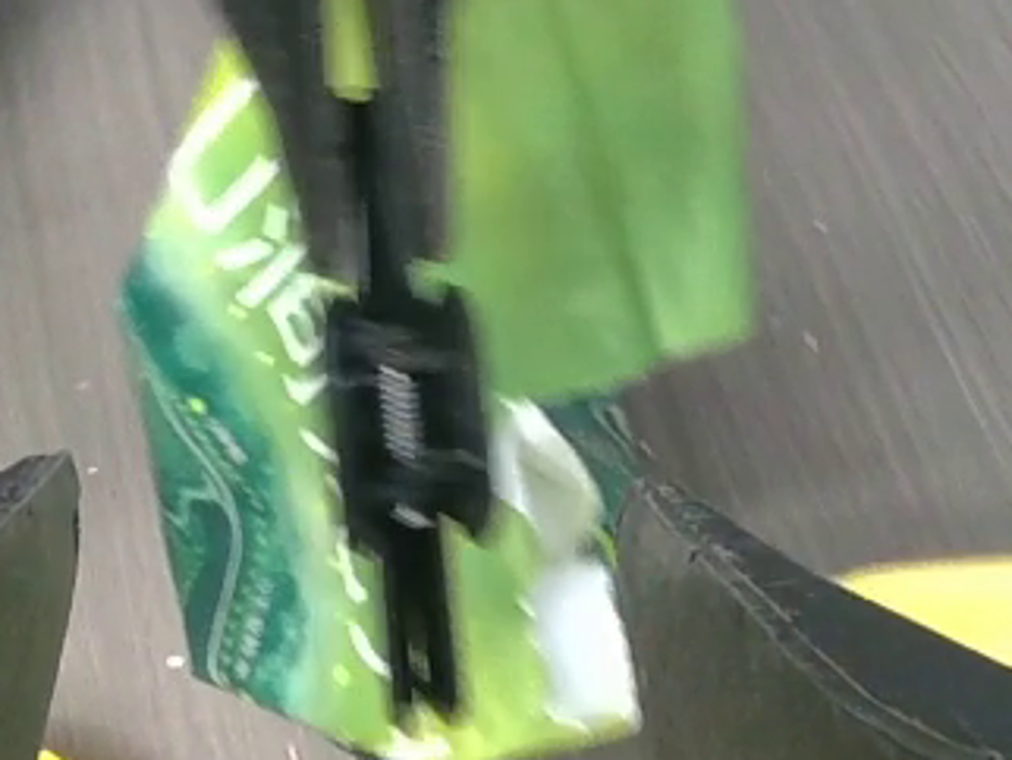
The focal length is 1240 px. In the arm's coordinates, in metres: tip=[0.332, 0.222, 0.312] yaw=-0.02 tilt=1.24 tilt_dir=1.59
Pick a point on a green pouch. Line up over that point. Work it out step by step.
Green pouch: pixel (601, 237)
Spot straight below the gripper: (363, 545)
Offset right in the image ≈ 0.045 m
Offset up in the image ≈ 0.084 m
Image right, in the arm's axes = (cos(yaw), sin(yaw)) = (cos(-0.02), sin(-0.02)) = (1.000, -0.020)
Image up, in the arm's axes = (-sin(yaw), cos(yaw)) = (0.020, 1.000)
Move = offset right * image right + offset up * image up = 0.045 * (1.000, -0.020) + 0.084 * (0.020, 1.000) = (0.047, 0.083) m
Goal = tip + move = (0.332, 0.222) + (0.047, 0.083) = (0.379, 0.305) m
Distance to move = sqrt(0.047^2 + 0.083^2) = 0.095 m
Lined up before the move (within 0.02 m)? 0.095 >= 0.02, so no
